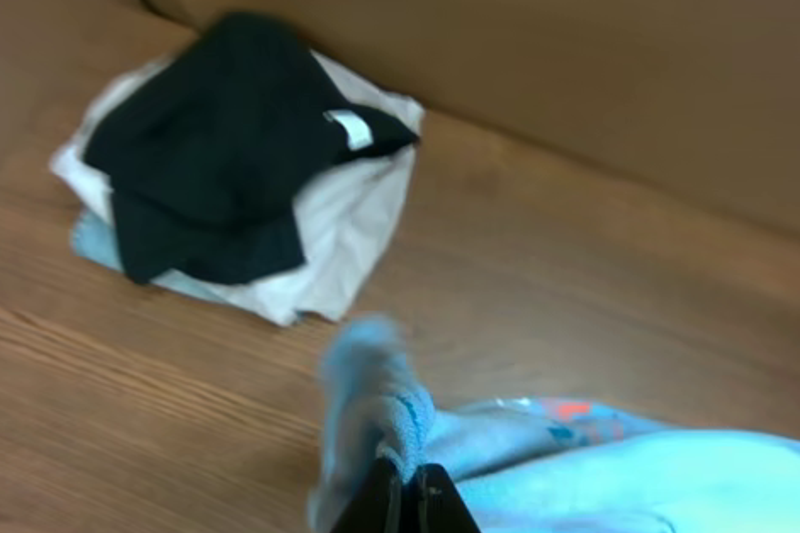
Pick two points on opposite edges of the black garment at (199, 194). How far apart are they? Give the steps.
Actual span ≈ 24.6 cm
Opposite edges: (126, 274), (318, 65)
Span in pixels = sqrt((318 - 126)^2 + (274 - 65)^2) = 284 px
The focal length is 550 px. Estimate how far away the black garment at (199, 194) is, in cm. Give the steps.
Distance from the camera = focal length * actual span / span in pixels = 550 * 24.6 / 284 = 47.6 cm
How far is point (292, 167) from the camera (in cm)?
42.7
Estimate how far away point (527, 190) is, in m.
0.618
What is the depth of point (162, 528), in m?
0.474
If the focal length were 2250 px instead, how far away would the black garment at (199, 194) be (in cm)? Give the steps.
Distance from the camera = focal length * actual span / span in pixels = 2250 * 24.6 / 284 = 194.9 cm
